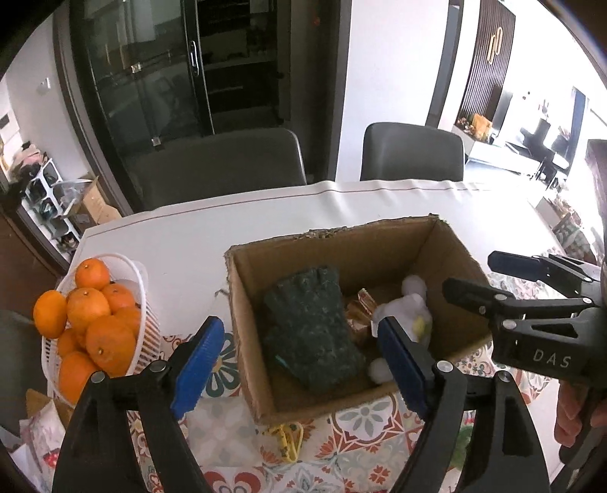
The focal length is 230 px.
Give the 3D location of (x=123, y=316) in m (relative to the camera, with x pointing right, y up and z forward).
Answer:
(-0.226, -0.074, 0.228)

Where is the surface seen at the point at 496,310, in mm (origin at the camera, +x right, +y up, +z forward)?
(102, -27, 87)

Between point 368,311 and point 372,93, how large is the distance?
4.090 feet

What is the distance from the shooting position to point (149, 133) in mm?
1022

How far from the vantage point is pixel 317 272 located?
0.244 meters

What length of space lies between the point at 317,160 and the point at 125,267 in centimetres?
153.9

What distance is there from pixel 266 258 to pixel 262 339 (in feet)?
0.356

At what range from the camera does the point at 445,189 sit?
0.510 m

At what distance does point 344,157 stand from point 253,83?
1.974 meters

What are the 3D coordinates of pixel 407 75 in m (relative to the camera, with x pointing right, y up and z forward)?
(0.596, 1.021, 0.904)

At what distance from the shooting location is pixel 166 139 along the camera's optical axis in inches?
43.09

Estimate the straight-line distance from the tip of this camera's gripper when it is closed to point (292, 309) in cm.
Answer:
11.0

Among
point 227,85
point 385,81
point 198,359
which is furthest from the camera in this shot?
point 227,85

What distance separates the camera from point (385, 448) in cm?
20.6

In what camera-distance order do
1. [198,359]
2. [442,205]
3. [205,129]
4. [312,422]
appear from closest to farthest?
[198,359]
[312,422]
[442,205]
[205,129]

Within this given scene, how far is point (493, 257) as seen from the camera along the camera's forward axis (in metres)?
0.150

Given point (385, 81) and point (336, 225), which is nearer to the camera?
point (336, 225)

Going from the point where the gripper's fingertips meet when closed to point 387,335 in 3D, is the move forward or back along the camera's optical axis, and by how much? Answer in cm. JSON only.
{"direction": "back", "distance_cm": 3.0}

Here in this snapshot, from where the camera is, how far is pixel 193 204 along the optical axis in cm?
45.8

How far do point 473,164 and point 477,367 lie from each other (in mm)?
2655

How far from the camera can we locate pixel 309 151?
1526 millimetres

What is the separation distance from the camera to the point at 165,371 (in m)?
0.069

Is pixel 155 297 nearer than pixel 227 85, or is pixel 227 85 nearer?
pixel 155 297

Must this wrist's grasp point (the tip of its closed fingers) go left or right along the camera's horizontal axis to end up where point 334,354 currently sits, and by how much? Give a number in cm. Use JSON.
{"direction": "right", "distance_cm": 3.5}

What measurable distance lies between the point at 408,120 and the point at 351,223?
122.6 centimetres

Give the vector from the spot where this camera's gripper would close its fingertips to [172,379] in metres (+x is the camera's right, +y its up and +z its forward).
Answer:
(-0.046, -0.009, -0.064)

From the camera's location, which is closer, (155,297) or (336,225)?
(155,297)
